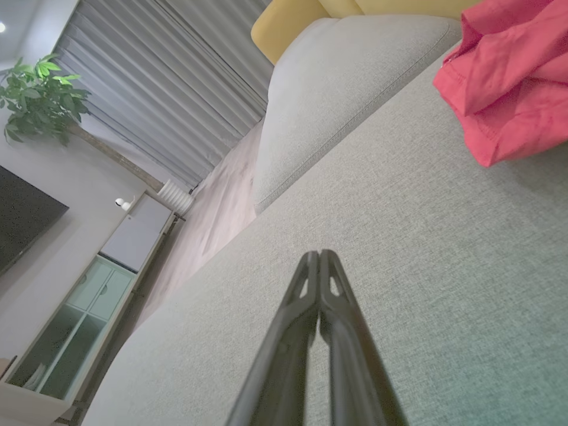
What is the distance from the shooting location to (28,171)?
8.882 ft

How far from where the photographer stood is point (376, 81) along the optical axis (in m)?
0.535

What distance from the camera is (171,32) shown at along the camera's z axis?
132.01 inches

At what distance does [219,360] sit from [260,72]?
12.127 ft

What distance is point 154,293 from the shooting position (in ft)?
7.688

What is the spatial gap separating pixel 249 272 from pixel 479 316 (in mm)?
244

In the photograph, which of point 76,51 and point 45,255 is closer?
point 45,255

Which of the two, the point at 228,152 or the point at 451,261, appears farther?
the point at 228,152

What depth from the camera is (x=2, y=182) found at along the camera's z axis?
2.421 metres

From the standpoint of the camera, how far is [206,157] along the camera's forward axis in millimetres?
4105

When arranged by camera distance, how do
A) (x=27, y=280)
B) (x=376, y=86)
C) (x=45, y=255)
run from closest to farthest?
1. (x=376, y=86)
2. (x=27, y=280)
3. (x=45, y=255)

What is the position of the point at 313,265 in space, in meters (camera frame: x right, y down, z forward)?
(0.009, 0.017, 0.091)

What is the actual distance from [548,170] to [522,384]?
11.5cm

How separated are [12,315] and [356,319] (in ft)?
8.825

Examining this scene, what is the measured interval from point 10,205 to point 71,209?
0.453 metres

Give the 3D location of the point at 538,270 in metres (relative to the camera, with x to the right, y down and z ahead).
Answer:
(0.120, 0.027, 0.122)

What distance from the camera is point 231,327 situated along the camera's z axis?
29.0 centimetres

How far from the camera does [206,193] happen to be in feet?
10.889

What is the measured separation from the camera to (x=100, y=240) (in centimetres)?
277.5

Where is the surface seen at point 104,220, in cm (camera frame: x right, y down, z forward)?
(-169.6, 7.7, 293.8)

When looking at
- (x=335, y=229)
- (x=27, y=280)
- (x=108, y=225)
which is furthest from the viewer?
(x=108, y=225)

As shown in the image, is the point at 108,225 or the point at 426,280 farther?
the point at 108,225

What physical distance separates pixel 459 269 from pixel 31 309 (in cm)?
271.6
